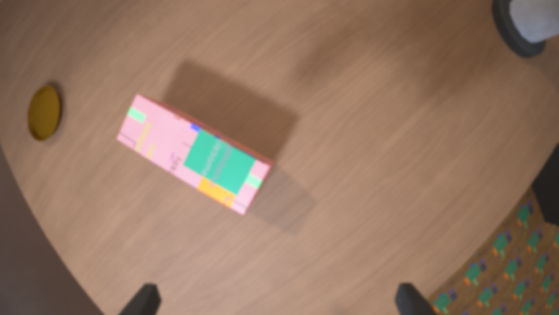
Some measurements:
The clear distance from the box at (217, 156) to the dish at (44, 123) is 0.132 meters.
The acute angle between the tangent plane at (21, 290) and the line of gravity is 0 degrees.
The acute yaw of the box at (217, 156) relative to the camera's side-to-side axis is 29 degrees.
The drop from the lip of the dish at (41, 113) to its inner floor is 0.008 meters.
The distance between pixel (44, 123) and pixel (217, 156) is 0.260 meters.
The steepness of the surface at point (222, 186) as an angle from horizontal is 0 degrees.
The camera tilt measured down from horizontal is 87 degrees.
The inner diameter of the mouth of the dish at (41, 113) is 0.066 meters.
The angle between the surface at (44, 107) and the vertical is 90 degrees.
